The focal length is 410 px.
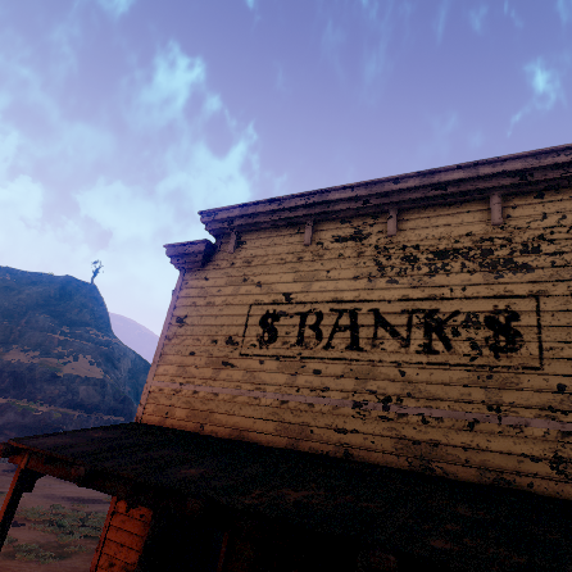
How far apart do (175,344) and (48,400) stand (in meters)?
33.3

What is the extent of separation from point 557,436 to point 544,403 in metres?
0.39

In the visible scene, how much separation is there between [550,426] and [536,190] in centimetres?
341

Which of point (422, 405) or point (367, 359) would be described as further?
point (367, 359)

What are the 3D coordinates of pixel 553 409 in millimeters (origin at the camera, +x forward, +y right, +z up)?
(4929, 3289, -1514)

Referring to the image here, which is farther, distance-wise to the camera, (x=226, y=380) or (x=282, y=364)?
(x=226, y=380)

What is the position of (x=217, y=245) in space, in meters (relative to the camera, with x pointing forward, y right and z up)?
(9.33, -1.53, 0.93)

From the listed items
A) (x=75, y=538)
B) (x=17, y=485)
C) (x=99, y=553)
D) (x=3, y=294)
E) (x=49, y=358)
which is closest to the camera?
(x=17, y=485)

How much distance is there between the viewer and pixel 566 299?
530 cm

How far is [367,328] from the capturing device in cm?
666

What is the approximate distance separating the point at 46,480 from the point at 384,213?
27256 mm

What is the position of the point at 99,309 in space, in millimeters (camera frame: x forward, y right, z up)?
(60632, -26632, -3276)

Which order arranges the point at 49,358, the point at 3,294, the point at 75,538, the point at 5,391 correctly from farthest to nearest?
the point at 3,294 → the point at 49,358 → the point at 5,391 → the point at 75,538

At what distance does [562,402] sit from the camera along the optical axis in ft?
16.1

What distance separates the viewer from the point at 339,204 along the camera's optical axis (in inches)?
304

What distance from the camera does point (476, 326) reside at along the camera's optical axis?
5776 millimetres

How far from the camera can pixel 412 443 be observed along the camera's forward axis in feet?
18.5

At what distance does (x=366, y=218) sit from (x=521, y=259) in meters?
2.73

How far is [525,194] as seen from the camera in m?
6.13

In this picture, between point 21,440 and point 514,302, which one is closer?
point 514,302

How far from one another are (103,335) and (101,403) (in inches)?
744

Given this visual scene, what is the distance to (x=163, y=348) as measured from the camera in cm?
897

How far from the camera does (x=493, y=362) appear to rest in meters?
5.49
